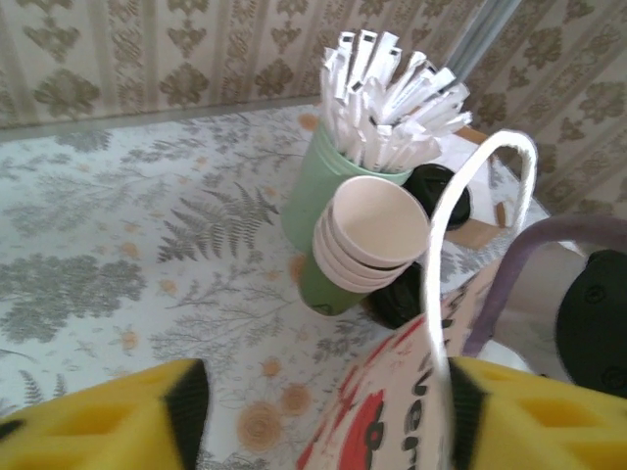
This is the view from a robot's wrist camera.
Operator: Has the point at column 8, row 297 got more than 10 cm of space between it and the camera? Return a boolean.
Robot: true
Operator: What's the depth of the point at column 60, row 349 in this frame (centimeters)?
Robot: 33.1
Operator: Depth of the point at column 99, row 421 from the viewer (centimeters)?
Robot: 7.2
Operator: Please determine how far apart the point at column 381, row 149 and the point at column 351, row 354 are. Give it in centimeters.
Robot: 22.6
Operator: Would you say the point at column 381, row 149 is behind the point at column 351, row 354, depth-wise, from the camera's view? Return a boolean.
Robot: false
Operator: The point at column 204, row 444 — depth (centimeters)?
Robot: 32.6
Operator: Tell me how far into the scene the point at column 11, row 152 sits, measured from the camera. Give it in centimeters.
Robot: 41.7
